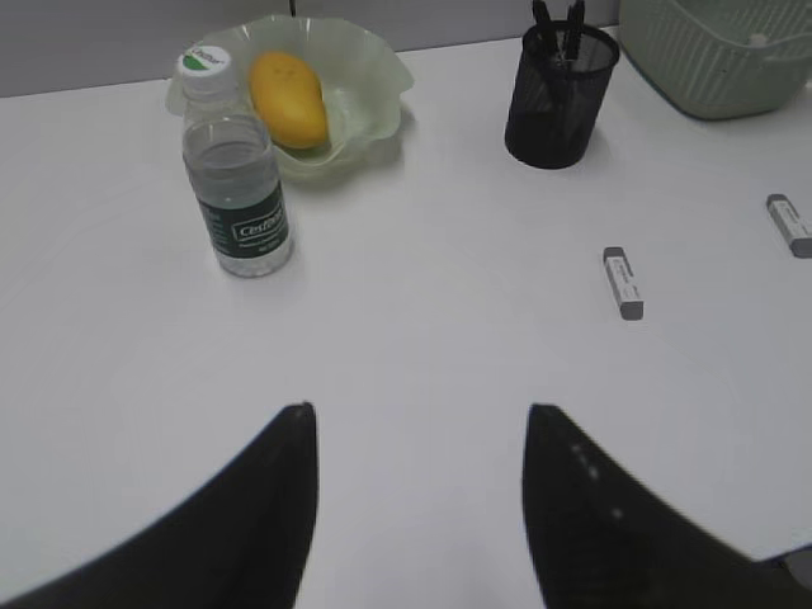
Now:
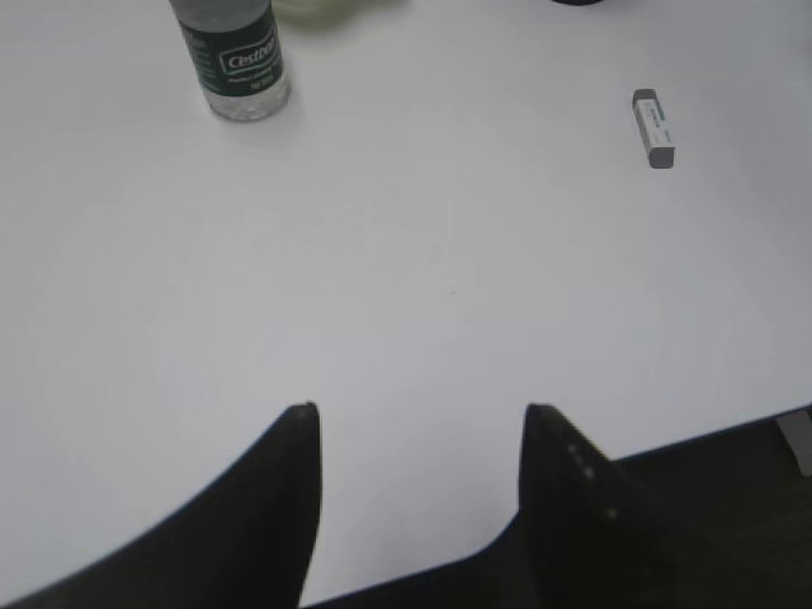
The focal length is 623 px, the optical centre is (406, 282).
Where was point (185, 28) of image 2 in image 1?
[203, 204]
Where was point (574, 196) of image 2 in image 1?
[552, 347]
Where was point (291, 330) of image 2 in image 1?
hidden
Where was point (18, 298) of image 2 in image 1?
[31, 452]
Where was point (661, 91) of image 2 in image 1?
[628, 248]
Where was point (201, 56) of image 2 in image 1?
[215, 226]
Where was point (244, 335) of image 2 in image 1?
hidden
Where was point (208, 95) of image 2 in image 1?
[220, 257]
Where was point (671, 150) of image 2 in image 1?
[640, 304]
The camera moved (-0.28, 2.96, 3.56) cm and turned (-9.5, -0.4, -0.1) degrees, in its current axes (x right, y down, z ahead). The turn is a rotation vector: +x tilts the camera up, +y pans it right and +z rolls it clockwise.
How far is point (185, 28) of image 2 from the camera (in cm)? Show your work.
In image 1: (203, 204)
Lens distortion: small
With the camera's turn undone = (203, 204) rotated by (9.5, 0.4, 0.1) degrees = (201, 96)
Parallax in y = 96 - 28 = 68 px
Pixels from centre = 96 - 282 = -186 px
Depth = (focal length · move down - pixels from centre · move ahead) / parallax = (623 · 2.96 - (-186) · 3.56) / 68 = (1844.08 - (-662.16)) / 68 = 2506.24 / 68 = 36.9 cm
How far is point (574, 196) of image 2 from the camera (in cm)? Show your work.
In image 1: (552, 347)
Lens distortion: small
With the camera's turn undone = (552, 347) rotated by (9.5, 0.4, 0.1) degrees = (556, 244)
Parallax in y = 244 - 196 = 48 px
Pixels from centre = 244 - 282 = -38 px
Depth = (focal length · move down - pixels from centre · move ahead) / parallax = (623 · 2.96 - (-38) · 3.56) / 48 = (1844.08 - (-135.28)) / 48 = 1979.36 / 48 = 41.2 cm
